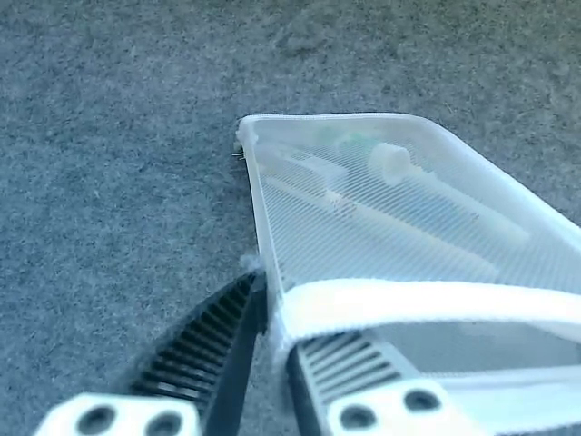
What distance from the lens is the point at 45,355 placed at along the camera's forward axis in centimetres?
26.1

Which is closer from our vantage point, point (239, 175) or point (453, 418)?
point (453, 418)

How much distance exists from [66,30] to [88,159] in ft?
0.347

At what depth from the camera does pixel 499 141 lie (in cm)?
28.9

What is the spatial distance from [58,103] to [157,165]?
88mm

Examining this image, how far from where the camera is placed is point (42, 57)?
1.003ft

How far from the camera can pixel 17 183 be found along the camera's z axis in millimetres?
289

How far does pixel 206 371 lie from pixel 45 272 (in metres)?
0.234

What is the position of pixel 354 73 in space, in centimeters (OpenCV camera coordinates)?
(4.8, -10.6, 30.4)

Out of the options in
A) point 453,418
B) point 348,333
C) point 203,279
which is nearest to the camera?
point 453,418

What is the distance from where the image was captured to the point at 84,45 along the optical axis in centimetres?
30.8

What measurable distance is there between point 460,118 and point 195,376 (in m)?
0.271

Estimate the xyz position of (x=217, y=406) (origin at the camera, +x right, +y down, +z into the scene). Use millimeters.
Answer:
(-14, 38, 83)

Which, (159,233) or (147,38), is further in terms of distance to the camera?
(147,38)

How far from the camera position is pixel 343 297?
9.2cm

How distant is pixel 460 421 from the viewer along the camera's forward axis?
0.065 metres

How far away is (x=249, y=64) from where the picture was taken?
30.7 cm

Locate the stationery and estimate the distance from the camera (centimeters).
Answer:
(390, 163), 24.9 centimeters
